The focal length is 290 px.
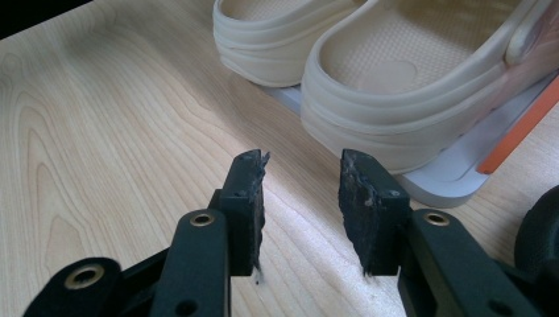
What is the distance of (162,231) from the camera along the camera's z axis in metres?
0.175

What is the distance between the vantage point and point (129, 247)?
0.172m

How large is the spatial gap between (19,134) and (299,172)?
9.84 inches

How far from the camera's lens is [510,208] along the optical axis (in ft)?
0.504

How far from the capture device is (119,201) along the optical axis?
0.192m

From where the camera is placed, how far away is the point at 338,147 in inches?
5.98

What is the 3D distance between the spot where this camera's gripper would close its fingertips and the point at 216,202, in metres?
0.042

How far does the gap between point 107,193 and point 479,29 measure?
0.898 ft

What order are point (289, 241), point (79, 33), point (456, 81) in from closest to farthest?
point (456, 81) < point (289, 241) < point (79, 33)

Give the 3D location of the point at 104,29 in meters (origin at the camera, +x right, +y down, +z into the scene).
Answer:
(-0.206, -0.152, 0.336)

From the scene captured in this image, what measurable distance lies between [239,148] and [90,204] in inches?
4.24

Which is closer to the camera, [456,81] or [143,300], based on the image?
[143,300]

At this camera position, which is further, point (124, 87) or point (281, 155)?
point (124, 87)

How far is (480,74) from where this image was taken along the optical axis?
0.134 meters

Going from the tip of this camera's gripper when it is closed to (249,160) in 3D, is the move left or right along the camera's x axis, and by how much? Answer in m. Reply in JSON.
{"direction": "left", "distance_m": 0.019}

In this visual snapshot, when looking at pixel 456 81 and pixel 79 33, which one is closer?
pixel 456 81

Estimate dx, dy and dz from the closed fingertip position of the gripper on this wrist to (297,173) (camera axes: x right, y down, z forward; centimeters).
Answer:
(0.3, 0.3, 7.3)

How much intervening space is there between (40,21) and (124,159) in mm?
316

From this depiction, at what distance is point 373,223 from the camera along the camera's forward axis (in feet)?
0.254

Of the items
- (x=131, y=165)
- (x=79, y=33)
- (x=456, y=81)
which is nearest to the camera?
(x=456, y=81)

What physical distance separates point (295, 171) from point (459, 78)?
0.102 metres

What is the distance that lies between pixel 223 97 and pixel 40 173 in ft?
0.497

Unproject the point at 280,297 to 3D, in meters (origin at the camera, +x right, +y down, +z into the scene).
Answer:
(0.001, 0.070, 0.144)

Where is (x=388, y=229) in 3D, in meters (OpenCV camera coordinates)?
(0.029, 0.019, 0.076)

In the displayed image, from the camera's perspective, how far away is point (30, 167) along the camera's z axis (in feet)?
0.732

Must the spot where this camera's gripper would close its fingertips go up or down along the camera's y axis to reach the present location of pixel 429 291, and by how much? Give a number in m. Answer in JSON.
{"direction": "down", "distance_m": 0.024}

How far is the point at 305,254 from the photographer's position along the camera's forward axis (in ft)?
0.509
